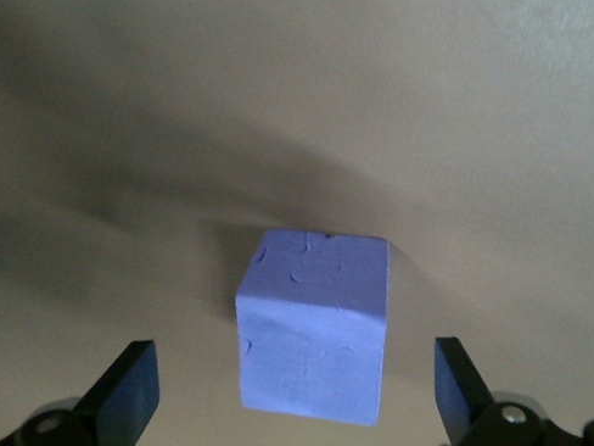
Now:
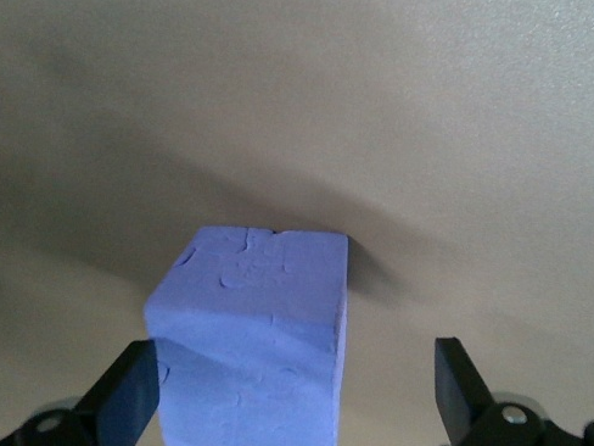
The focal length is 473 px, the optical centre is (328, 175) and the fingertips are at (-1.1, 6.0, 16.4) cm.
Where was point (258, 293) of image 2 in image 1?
[323, 287]
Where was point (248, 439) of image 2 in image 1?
[310, 401]
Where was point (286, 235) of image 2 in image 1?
[338, 239]
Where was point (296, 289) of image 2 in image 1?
[352, 285]
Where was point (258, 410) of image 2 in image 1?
[320, 378]
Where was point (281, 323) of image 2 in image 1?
[343, 311]
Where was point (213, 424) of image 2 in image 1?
[283, 389]
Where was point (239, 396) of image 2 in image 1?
[305, 367]
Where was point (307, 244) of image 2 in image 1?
[356, 247]
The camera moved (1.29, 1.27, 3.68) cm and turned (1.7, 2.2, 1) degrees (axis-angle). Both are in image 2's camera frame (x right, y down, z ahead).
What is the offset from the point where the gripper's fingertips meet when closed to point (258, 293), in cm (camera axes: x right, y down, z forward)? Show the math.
In image 1: (323, 287)
Lens distortion: small
Without the rotation = (323, 287) rotated by (-1.7, -2.2, -1) degrees = (307, 302)
Disparity in x = 307 - 258 = 49 px
Pixels from centre = 307 - 328 = -21 px
Depth = (focal length * move right - pixels from centre * move ahead) / disparity = (473 * 1.29 - (-21) * 3.68) / 49 = (610.17 - (-77.28)) / 49 = 687.45 / 49 = 14.0 cm
Right of the camera = (x - centre x) * depth / focal length = (258 - 328) * 14.0 / 473 = -2.1 cm
Down from the camera = (y - centre y) * depth / focal length = (293 - 175) * 14.0 / 473 = 3.5 cm
From the fingertips = (right, down, depth) - fingertips = (-2.1, 3.5, 14.0) - (-1.1, 6.0, 16.4) = (-1.0, -2.5, -2.4) cm
Between the fingers? no
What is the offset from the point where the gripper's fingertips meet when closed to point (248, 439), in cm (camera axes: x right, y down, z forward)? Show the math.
In image 1: (310, 401)
Lens distortion: small
Without the rotation = (310, 401) rotated by (-1.7, -2.2, -1) degrees = (296, 419)
Disparity in x = 296 - 248 = 48 px
Pixels from centre = 296 - 328 = -32 px
Depth = (focal length * move right - pixels from centre * move ahead) / disparity = (473 * 1.29 - (-32) * 3.68) / 48 = (610.17 - (-117.76)) / 48 = 727.93 / 48 = 15.2 cm
Right of the camera = (x - centre x) * depth / focal length = (248 - 328) * 15.2 / 473 = -2.6 cm
Down from the camera = (y - centre y) * depth / focal length = (439 - 175) * 15.2 / 473 = 8.5 cm
From the fingertips = (right, down, depth) - fingertips = (-2.6, 8.5, 15.2) - (-1.1, 6.0, 16.4) = (-1.5, 2.5, -1.2) cm
Between the fingers? no
